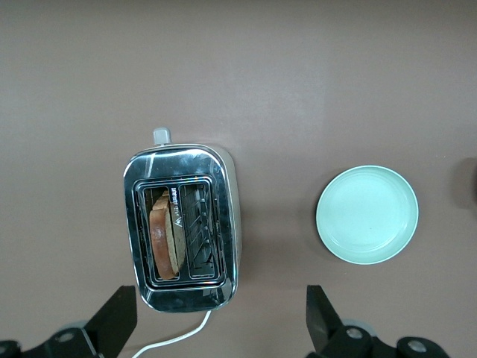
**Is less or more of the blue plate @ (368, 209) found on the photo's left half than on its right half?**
less

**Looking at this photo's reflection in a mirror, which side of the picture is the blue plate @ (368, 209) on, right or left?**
left

